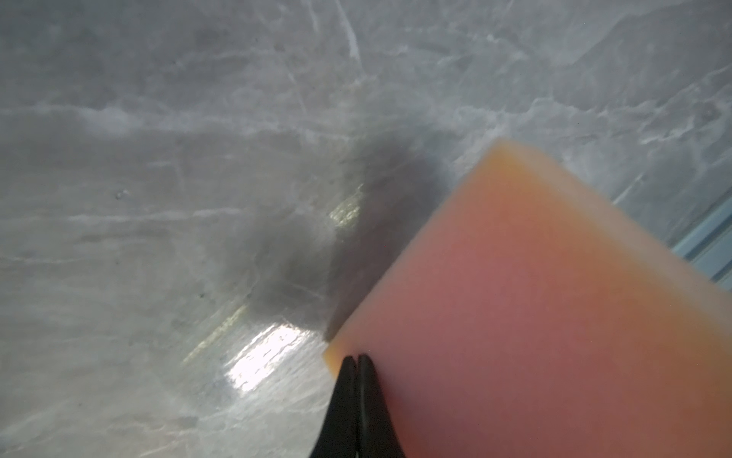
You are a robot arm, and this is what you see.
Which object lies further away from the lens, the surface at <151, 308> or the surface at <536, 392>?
I'd go with the surface at <151, 308>.

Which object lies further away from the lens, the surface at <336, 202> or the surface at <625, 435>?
I'd go with the surface at <336, 202>.

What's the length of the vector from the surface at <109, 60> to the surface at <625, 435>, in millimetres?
About 157 millimetres apart.

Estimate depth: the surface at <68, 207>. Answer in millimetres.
I'd estimate 84 millimetres.

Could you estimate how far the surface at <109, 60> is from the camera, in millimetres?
I'd say 77 millimetres.

